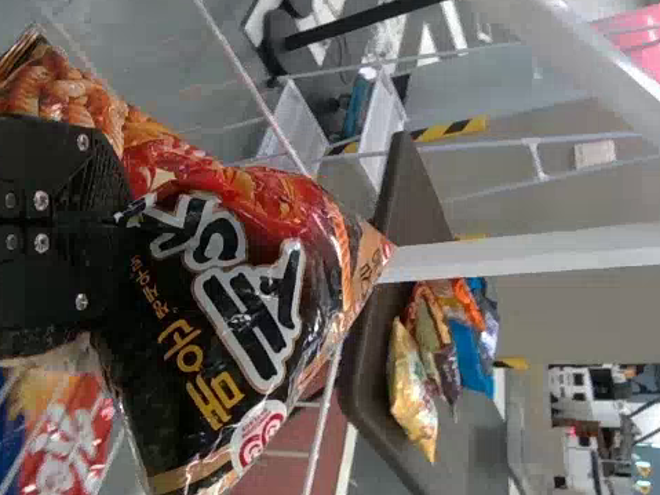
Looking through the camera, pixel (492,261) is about 28 centimetres away.
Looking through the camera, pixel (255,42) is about 214 centimetres away.
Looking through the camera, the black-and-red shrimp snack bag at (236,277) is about 17 centimetres away.
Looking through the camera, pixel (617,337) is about 204 centimetres away.
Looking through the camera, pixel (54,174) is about 13 centimetres away.
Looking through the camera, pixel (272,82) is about 222 centimetres away.
